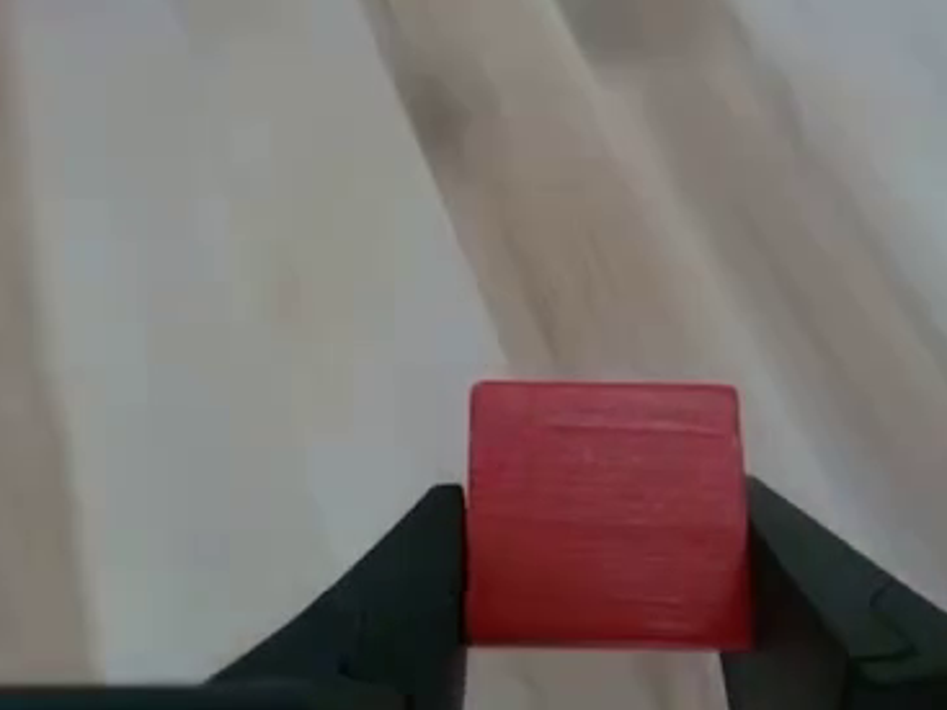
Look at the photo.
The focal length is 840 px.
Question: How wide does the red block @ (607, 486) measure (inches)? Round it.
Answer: I'd say 1 in.

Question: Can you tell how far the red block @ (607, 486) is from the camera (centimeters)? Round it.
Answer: Somewhere near 9 cm.

